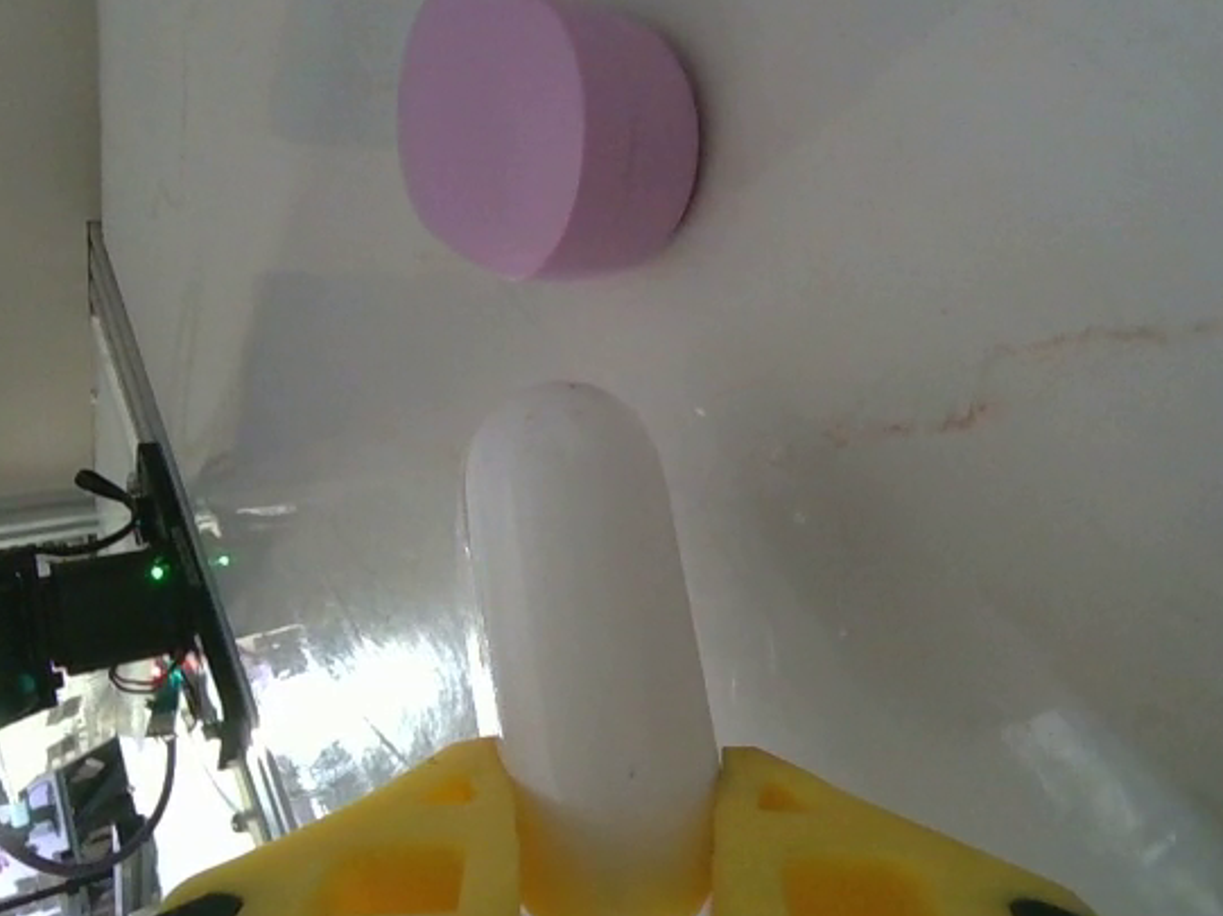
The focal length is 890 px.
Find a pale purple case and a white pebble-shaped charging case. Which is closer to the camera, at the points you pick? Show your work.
Pale purple case: pixel (548, 130), depth ≈ 11.7 cm
White pebble-shaped charging case: pixel (582, 661), depth ≈ 8.0 cm
Comparison: 8.0 < 11.7
Closer: white pebble-shaped charging case
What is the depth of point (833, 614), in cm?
12.1
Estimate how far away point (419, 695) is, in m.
0.247
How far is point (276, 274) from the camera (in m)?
0.300
